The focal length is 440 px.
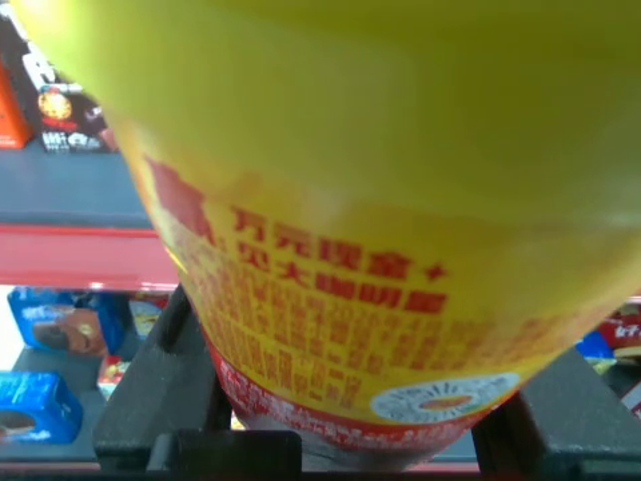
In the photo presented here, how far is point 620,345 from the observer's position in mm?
687

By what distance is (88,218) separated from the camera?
27.0 cm

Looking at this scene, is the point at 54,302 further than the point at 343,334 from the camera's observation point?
Yes

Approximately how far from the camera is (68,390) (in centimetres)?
54.3

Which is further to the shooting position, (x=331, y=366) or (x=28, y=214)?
(x=28, y=214)

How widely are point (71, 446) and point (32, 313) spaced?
0.579 feet

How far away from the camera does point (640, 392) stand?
24.96 inches

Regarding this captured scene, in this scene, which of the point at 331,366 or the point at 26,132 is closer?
the point at 331,366

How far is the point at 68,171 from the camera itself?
0.298 metres

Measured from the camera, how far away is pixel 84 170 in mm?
300

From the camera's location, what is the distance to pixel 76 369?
59.2 cm

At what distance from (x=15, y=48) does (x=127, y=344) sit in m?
0.447

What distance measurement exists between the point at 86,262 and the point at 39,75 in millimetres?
124

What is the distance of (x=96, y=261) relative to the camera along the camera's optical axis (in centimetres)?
27.2

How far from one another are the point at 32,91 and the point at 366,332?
32.3 cm

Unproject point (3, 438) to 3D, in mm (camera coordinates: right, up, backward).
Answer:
(-399, -250, -532)

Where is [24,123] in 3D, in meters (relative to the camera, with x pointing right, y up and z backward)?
(-0.210, 0.083, -0.304)
